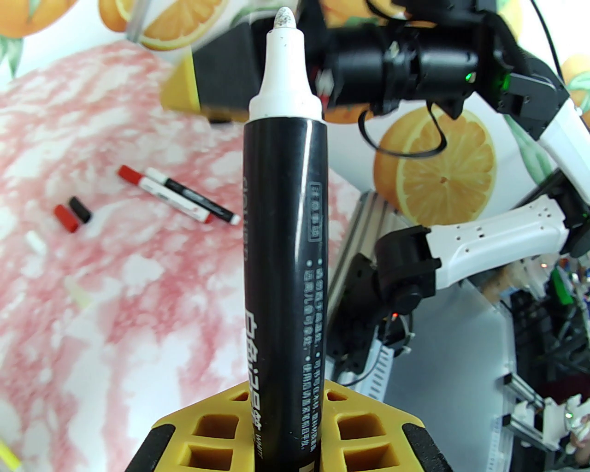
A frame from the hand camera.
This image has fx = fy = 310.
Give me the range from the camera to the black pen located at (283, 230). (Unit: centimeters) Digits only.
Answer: 4.7
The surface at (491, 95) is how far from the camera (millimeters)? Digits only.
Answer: 151
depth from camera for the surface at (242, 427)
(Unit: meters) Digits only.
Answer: 0.063
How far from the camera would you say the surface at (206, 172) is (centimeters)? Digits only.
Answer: 44.8
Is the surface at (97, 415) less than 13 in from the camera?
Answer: yes
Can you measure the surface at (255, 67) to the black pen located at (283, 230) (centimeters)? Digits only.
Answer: 12.9
